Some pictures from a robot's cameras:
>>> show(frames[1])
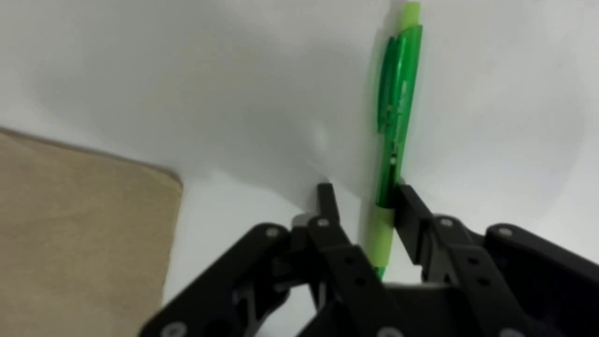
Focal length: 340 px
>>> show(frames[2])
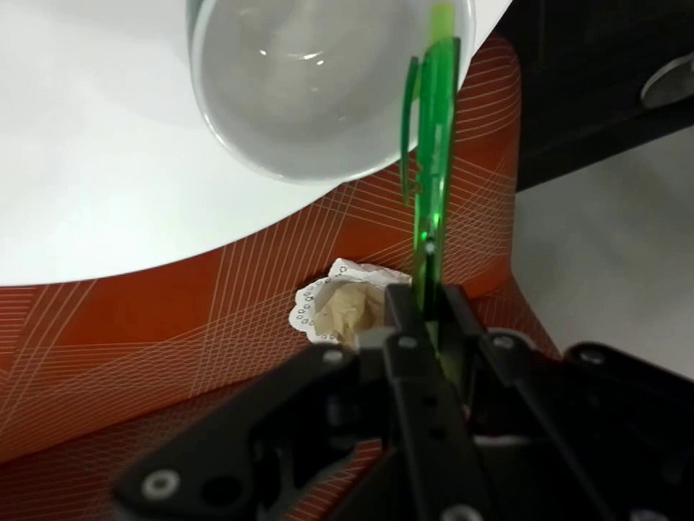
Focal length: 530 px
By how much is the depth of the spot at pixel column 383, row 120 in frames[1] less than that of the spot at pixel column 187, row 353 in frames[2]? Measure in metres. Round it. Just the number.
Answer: 0.85
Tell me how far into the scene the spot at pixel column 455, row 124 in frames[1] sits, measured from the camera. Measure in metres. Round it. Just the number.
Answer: 0.16
